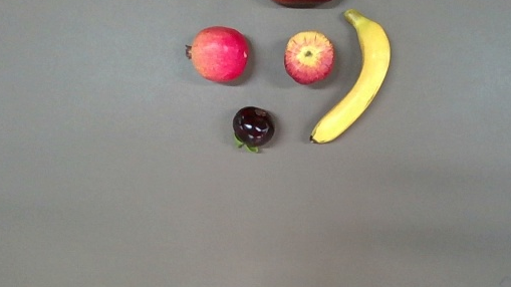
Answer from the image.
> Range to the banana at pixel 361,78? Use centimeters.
Approximately 54.0 cm.
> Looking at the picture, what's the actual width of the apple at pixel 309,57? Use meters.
I'd say 0.067 m.
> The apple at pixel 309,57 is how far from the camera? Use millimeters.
The camera is 515 mm from the apple at pixel 309,57.
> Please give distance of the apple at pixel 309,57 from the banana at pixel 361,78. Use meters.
Around 0.081 m.
